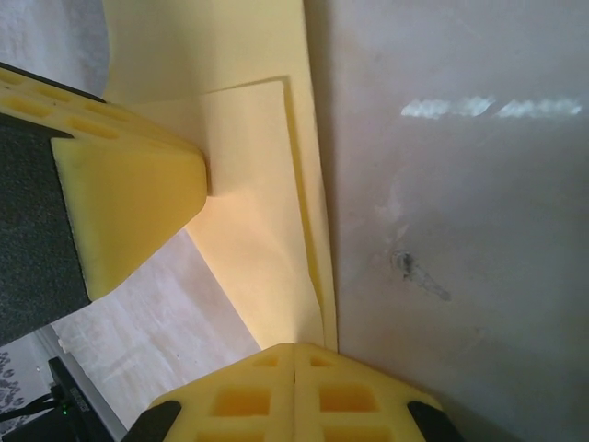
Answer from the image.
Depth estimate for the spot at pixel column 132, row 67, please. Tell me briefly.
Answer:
Close to 116 millimeters.
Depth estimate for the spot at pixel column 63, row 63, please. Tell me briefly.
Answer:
Close to 158 millimeters.
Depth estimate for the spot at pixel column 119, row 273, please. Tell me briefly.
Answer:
Close to 72 millimeters.
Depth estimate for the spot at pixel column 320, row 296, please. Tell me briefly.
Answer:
Close to 82 millimeters.
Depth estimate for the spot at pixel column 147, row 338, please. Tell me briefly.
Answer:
Close to 177 millimeters.
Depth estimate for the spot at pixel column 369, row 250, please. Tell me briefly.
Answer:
Close to 71 millimeters.
